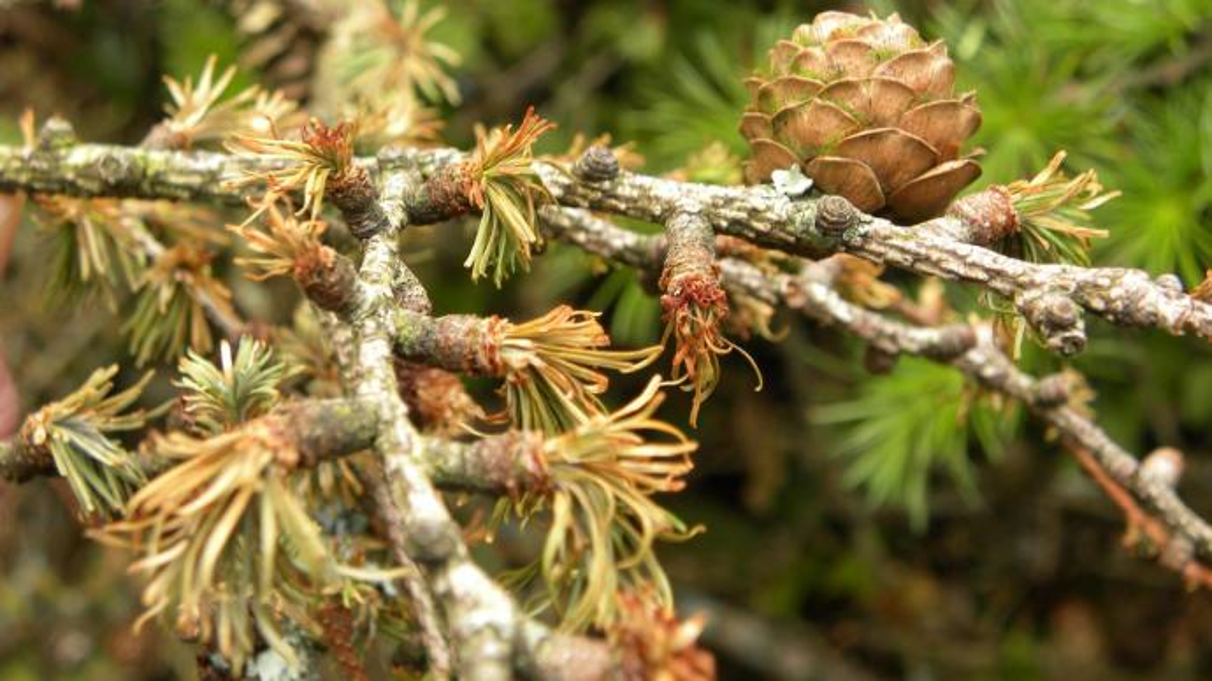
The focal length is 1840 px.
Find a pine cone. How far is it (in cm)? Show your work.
Pixel: (863, 116)
Edge pixels: (750, 78), (979, 165)
Span in the image = √((979 - 750)² + (165 - 78)²) = 245 px
Physical span ≈ 2.5 cm
Distance = focal length × physical span / span in the image = 1840 × 2.5 / 245 = 18.8 cm
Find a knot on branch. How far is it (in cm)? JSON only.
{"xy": [1054, 320], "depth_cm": 17.5}
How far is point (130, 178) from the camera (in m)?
0.219
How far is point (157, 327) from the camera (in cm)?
23.2
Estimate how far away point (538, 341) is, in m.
0.174
